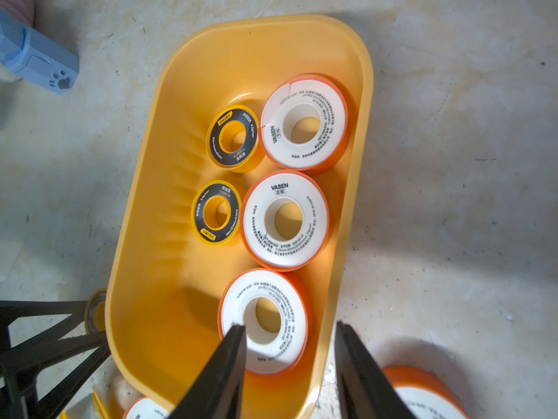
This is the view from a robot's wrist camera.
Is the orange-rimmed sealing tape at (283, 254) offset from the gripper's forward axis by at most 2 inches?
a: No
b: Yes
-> b: Yes
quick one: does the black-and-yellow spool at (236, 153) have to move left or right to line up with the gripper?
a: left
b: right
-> b: right
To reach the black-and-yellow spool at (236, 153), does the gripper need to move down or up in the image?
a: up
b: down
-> a: up
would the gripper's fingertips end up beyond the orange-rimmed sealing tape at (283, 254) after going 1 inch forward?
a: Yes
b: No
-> b: No
